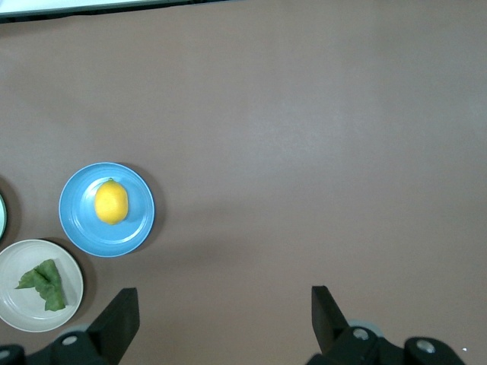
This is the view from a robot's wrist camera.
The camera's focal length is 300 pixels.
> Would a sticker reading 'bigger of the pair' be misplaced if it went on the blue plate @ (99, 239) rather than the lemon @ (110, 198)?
no
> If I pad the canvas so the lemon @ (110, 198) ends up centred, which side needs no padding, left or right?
right
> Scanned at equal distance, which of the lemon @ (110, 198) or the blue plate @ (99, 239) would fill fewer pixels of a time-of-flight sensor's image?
the lemon
